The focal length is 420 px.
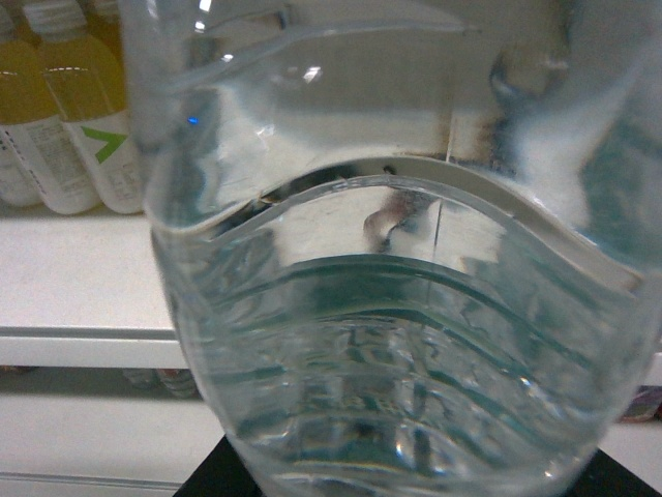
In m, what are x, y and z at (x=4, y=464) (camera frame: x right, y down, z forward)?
(-0.436, 0.268, 0.535)

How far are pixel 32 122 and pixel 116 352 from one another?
22.5cm

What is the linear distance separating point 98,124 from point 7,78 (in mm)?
78

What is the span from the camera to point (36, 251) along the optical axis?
39.0cm

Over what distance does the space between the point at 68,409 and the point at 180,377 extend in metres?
0.186

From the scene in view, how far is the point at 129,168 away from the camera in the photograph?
0.385 metres

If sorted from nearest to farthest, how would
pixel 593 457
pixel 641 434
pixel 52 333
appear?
pixel 593 457 → pixel 52 333 → pixel 641 434

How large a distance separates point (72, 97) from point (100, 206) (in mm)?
130

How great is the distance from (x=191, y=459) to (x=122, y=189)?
345 millimetres

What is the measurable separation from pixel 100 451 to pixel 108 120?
0.430 meters

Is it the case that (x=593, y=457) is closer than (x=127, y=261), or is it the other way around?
(x=593, y=457)

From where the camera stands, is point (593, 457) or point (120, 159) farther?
point (120, 159)

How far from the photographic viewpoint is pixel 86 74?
335mm

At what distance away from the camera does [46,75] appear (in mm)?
340

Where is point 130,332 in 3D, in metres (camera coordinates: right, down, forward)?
(-0.157, 0.056, 0.309)

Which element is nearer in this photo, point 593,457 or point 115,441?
point 593,457

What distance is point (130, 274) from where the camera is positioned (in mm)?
352

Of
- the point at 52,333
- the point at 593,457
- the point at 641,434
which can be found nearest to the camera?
the point at 593,457

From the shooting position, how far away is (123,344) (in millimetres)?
306

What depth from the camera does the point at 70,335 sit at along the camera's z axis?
314 millimetres

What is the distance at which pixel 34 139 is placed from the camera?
1.214 feet

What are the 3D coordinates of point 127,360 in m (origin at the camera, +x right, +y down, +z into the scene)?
(-0.163, 0.079, 0.316)

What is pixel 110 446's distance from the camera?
539 millimetres
